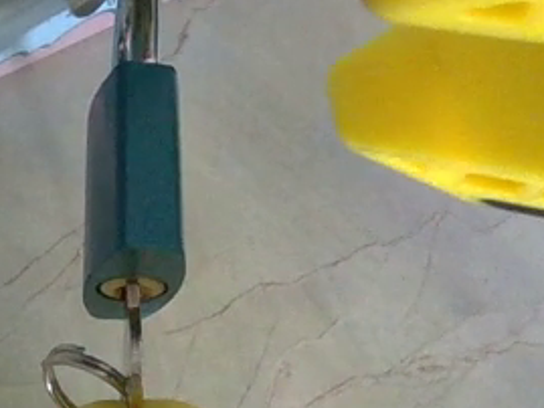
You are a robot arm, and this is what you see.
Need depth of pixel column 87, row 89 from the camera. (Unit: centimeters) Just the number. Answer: 14.9
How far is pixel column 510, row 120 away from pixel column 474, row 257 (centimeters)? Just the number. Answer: 9.4
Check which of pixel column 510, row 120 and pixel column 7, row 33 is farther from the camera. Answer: pixel column 510, row 120
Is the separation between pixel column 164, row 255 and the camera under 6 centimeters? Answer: no
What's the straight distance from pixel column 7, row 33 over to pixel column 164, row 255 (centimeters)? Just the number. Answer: 4.6
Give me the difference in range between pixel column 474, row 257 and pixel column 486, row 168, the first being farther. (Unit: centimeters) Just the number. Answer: 9.0
